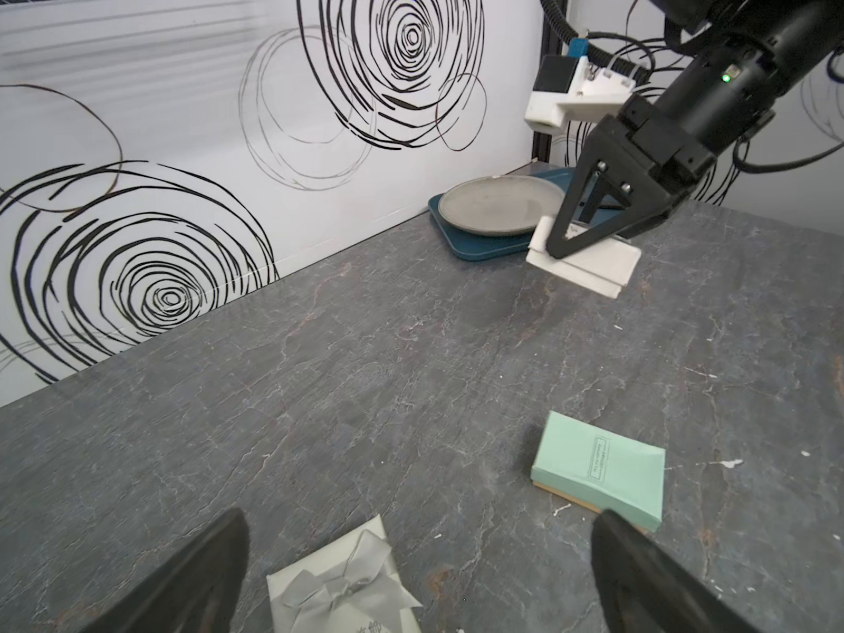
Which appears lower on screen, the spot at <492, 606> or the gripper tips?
the spot at <492, 606>
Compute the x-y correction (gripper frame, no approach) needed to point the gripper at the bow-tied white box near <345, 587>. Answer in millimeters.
left by 43mm / down by 129mm
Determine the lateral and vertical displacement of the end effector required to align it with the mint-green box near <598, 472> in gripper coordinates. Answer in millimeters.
right by 123mm / down by 112mm
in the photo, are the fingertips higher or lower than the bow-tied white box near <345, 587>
higher
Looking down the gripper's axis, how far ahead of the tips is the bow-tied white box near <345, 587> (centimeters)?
5.2cm
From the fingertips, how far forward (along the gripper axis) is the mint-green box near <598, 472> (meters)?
0.112m
